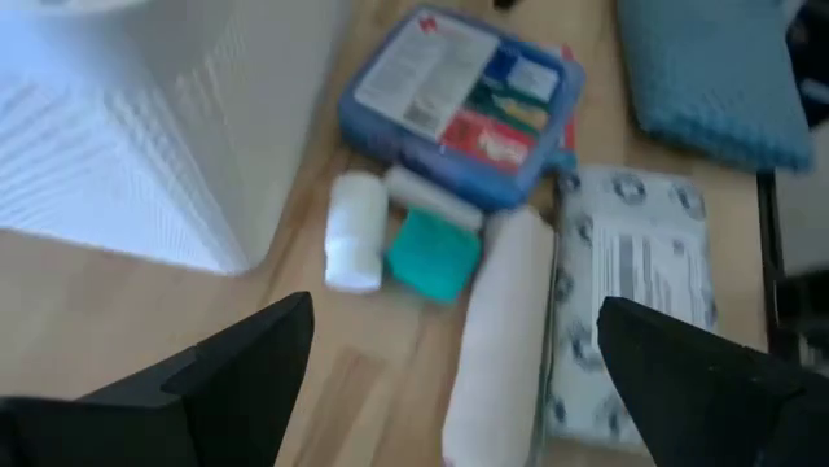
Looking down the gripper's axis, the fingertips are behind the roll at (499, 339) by 0.133 m.
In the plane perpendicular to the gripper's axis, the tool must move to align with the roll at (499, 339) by 0.041 m to the right and 0.096 m down.
